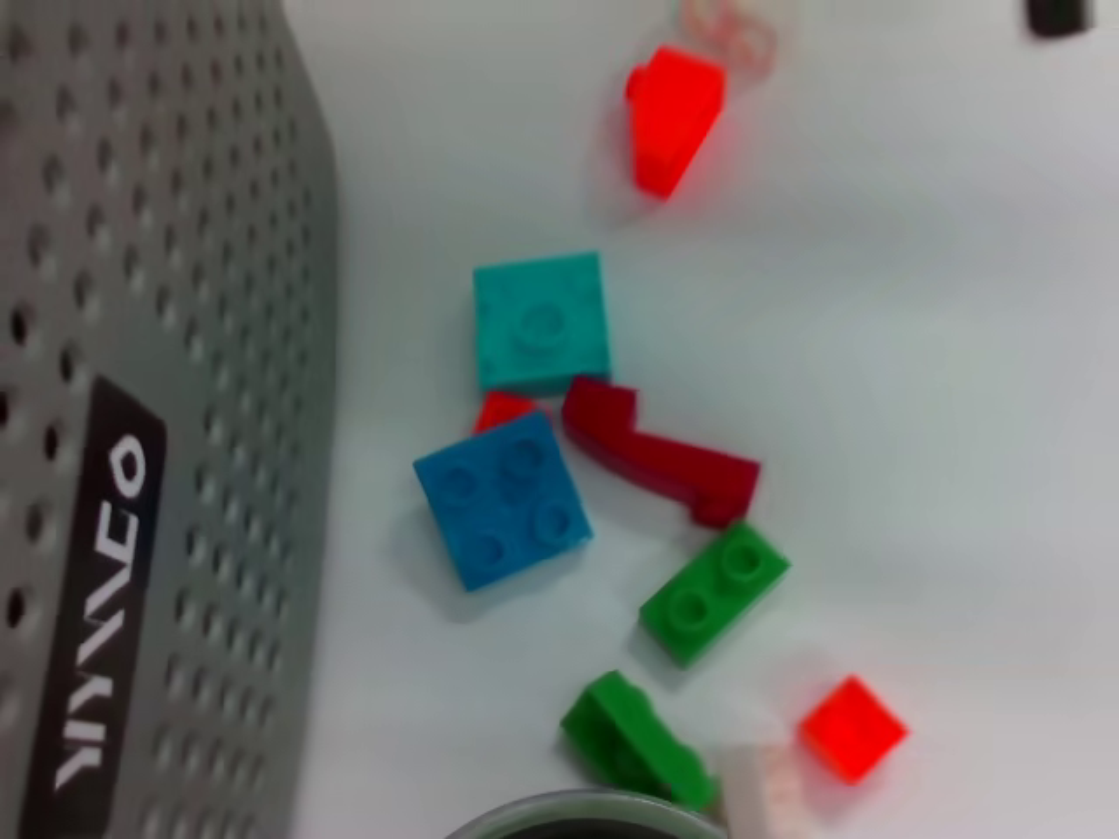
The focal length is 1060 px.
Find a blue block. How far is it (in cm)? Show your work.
Location: (502, 499)
Edge pixels: (440, 527), (568, 474)
Size in pixels = √((568 − 440)² + (527 − 474)²) = 139 px
Actual size ≈ 3.0 cm
Distance = focal length × actual size ÷ size in pixels = 1060 × 3.0 ÷ 139 = 22.9 cm
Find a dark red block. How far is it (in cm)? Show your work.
Location: (712, 481)
Edge pixels: (567, 398), (748, 505)
Size in pixels = √((748 − 567)² + (505 − 398)²) = 210 px
Actual size ≈ 4.6 cm
Distance = focal length × actual size ÷ size in pixels = 1060 × 4.6 ÷ 210 = 23.2 cm
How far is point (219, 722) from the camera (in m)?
0.17
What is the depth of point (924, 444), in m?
0.24
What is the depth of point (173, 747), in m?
0.16
